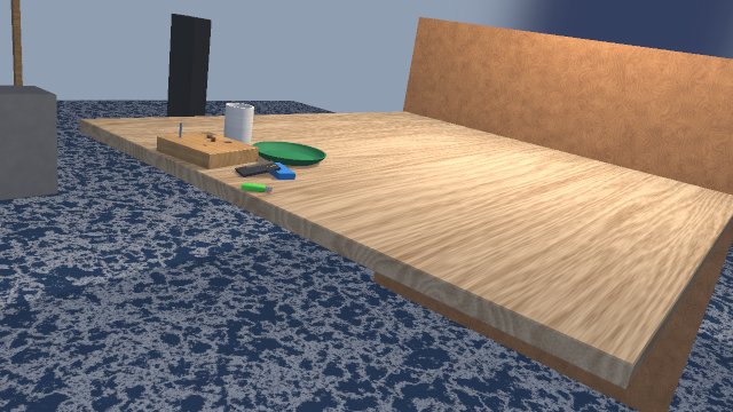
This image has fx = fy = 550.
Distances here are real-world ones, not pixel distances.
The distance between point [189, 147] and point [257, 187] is 19.2 centimetres.
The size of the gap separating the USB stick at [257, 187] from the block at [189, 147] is 11.1 centimetres.
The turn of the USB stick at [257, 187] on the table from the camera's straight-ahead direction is 80 degrees.
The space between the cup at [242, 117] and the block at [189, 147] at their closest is 2.3 centimetres.
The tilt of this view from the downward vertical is 73 degrees.
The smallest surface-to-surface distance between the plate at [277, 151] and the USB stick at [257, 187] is 16.8 centimetres.
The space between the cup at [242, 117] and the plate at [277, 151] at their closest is 1.8 centimetres.
